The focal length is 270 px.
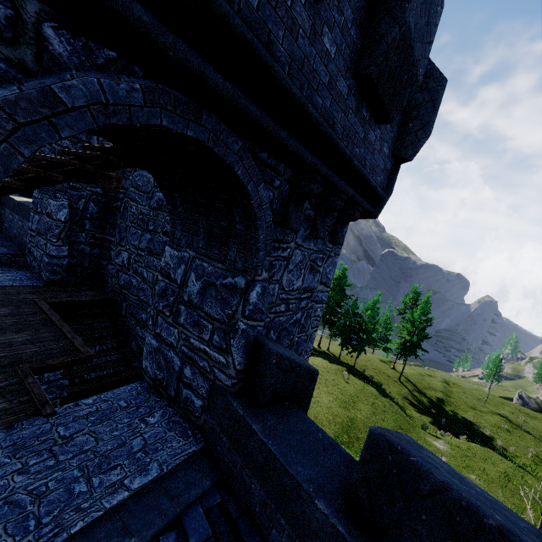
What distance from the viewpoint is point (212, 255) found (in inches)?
171

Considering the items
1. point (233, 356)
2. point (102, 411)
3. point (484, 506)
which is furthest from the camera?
point (102, 411)

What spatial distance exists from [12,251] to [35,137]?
37.0 ft

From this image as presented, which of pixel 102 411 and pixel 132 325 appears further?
pixel 132 325

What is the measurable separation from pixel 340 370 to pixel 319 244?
29.6 metres

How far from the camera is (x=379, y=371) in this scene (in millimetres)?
40188

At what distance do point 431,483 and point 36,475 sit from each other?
4.28 metres

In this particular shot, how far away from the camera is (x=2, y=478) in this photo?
3.11 m

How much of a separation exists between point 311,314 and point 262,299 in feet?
8.10

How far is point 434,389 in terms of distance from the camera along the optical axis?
1528 inches

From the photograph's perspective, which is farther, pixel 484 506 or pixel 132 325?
pixel 132 325

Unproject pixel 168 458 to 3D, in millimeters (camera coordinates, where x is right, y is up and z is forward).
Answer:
(-1454, -2673, 3861)

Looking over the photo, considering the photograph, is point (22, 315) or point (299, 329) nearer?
point (299, 329)

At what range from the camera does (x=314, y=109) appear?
311 centimetres

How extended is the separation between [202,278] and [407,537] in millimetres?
3821

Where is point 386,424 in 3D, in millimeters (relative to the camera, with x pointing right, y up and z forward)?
(10064, -13382, 23594)

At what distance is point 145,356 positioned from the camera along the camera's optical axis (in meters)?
5.35

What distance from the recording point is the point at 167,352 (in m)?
4.96

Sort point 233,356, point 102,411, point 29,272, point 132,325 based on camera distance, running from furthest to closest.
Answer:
point 29,272 > point 132,325 > point 102,411 > point 233,356

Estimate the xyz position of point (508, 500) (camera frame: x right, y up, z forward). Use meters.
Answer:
(16.78, -16.18, 19.14)

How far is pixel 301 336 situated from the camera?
6.09 metres

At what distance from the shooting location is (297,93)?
2736 mm

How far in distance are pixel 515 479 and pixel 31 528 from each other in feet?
106
